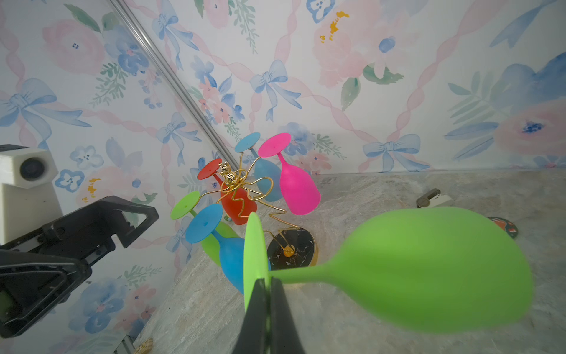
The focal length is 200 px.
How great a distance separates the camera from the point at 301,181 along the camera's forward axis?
43.7 centimetres

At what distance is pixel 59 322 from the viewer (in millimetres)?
558

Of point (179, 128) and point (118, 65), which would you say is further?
point (179, 128)

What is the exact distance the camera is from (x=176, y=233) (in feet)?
2.676

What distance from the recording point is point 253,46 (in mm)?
576

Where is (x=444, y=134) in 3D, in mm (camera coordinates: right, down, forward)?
(435, -98, 486)

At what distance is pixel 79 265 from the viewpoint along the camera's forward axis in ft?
0.529

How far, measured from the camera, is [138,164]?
711 mm

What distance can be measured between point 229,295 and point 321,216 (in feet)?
1.151

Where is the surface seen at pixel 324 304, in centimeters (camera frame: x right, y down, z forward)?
(12.8, 26.9, 44.4)

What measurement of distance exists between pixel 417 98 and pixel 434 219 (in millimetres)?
454

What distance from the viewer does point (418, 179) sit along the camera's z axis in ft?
1.775

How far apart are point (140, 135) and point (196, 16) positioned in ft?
1.374

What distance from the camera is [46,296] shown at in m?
0.158

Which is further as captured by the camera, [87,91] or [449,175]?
[87,91]

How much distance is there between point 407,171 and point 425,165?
0.147 feet

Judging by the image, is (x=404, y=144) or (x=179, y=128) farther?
(x=179, y=128)
